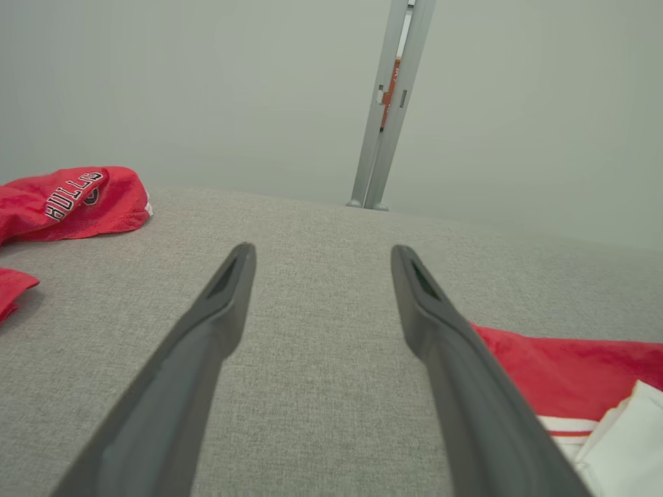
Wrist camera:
the surface at (273,332) z distance from camera: 25.3 cm.
sensor-to-surface at (39,378) distance: 19.5 cm.
distance from the surface at (39,378) to the surface at (510,223): 95.8 cm.
distance from the surface at (356,46) to the surface at (273,332): 61.6 cm.
